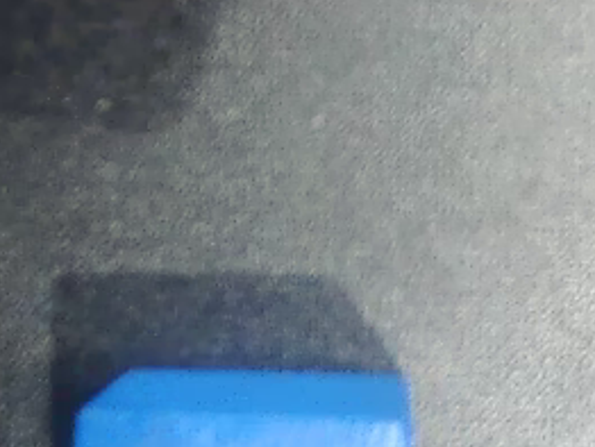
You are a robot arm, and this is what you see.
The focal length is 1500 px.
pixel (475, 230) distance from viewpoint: 163 mm
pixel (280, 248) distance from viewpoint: 164 mm
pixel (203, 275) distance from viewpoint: 165 mm
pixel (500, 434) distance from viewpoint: 164 mm
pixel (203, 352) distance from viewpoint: 165 mm
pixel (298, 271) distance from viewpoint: 164 mm
